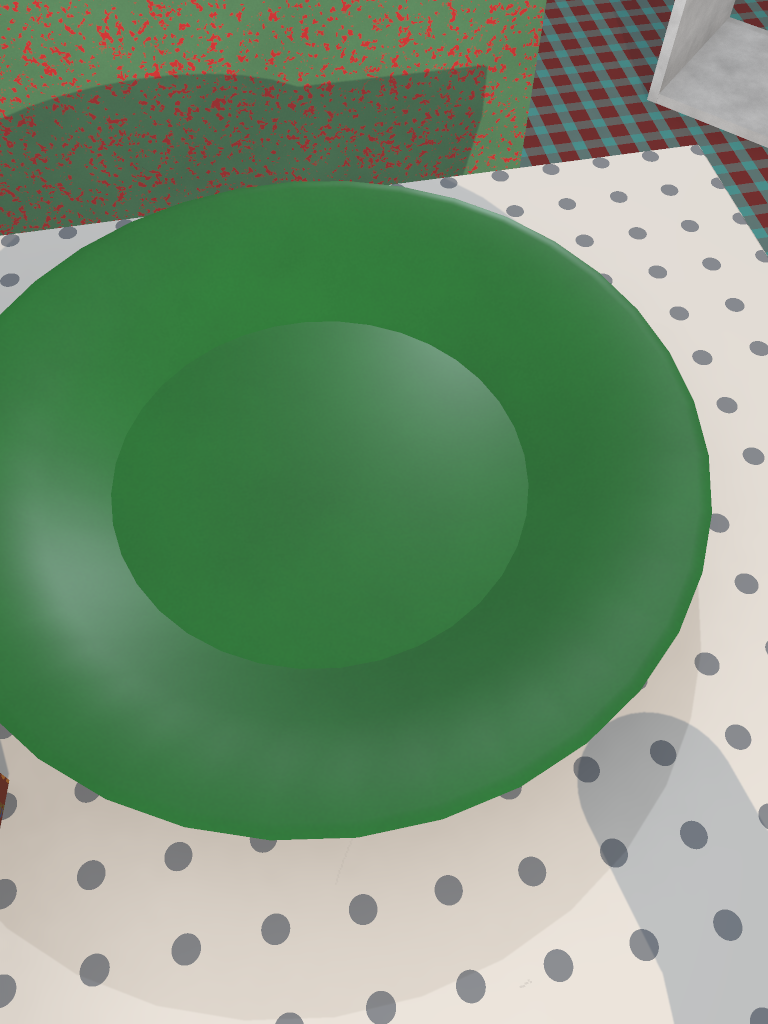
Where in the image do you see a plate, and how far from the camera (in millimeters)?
[334, 509], 220 millimeters

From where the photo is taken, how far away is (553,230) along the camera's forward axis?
0.279 meters

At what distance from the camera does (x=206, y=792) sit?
0.170 metres

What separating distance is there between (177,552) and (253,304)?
79 millimetres

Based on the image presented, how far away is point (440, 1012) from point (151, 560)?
11.4 centimetres

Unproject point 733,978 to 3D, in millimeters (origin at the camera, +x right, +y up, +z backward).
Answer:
(66, -89, -170)

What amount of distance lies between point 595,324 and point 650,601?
3.20 inches

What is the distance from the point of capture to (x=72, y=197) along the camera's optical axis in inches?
18.77

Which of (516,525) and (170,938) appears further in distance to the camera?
(516,525)

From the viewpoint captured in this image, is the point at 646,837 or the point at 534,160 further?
the point at 534,160

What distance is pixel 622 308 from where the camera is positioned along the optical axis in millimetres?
234

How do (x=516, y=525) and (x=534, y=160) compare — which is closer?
(x=516, y=525)

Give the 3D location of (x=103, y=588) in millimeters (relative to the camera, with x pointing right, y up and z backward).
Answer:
(-64, -17, -205)

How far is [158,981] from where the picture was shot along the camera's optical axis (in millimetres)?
169

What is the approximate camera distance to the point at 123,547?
8.42 inches

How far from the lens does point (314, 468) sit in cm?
22.6

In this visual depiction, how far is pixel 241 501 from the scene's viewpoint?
221 millimetres

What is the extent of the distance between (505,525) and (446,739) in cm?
6.0
